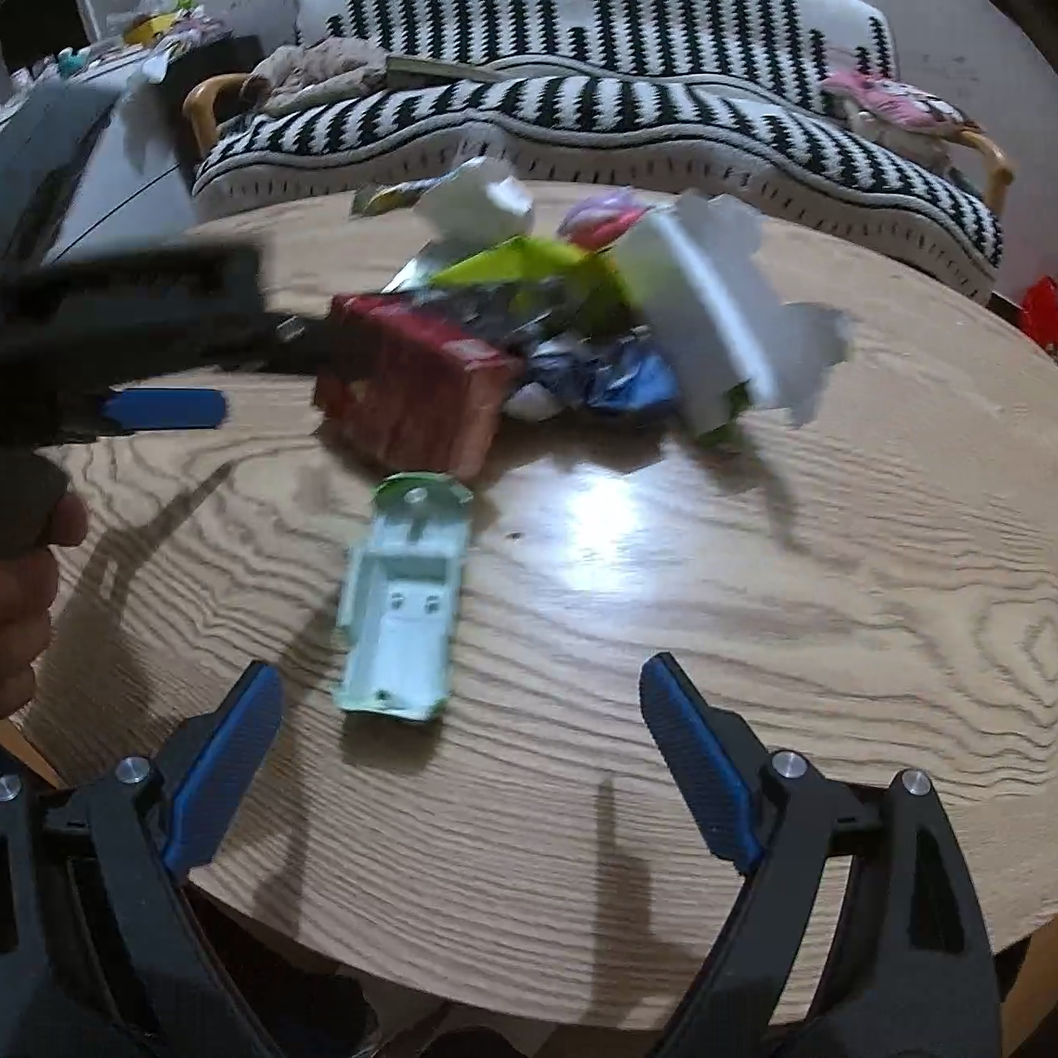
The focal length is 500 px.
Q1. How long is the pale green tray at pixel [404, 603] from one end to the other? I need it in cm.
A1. Around 7.4 centimetres, longest side.

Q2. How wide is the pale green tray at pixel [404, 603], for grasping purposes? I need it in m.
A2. roughly 0.035 metres

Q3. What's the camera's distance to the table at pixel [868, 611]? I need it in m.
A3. Depth: 0.142 metres.

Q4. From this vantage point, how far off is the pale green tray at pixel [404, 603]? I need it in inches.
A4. Roughly 6.0 inches.

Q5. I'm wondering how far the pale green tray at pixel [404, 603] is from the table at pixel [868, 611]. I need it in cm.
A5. Around 17.4 centimetres, point to point.

